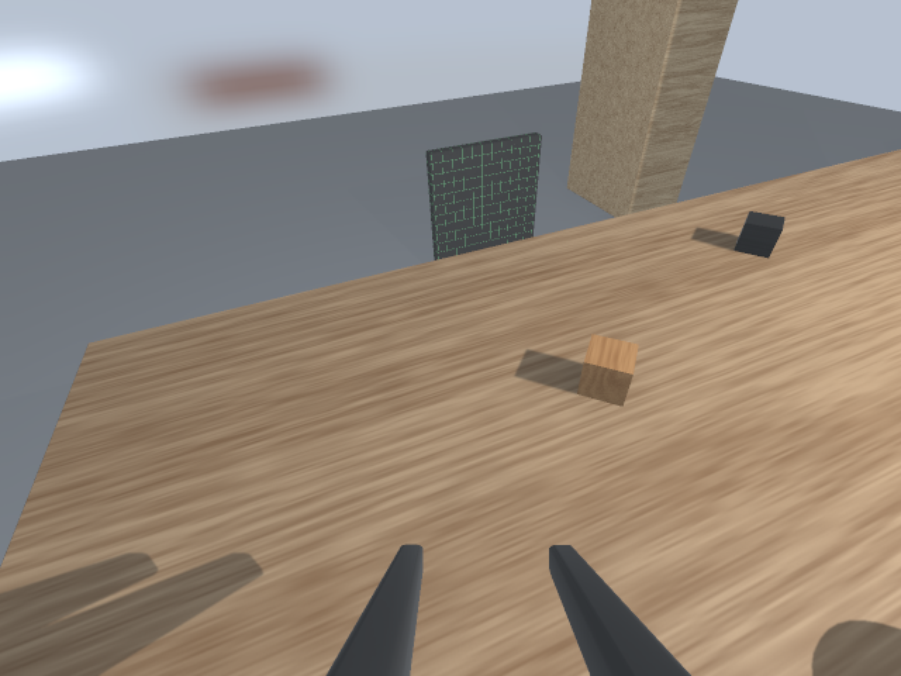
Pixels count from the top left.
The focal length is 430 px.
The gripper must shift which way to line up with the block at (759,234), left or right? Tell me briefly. Looks like right.
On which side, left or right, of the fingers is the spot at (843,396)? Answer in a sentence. For the spot at (843,396), it's right.
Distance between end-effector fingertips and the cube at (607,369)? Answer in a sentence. I'd put it at 17.5 centimeters.
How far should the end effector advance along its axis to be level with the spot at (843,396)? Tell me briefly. About 15.7 centimeters, forward only.
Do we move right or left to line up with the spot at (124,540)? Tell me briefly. Left.
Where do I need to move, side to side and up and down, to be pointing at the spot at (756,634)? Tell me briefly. 12.3 centimeters right and 6.3 centimeters down.
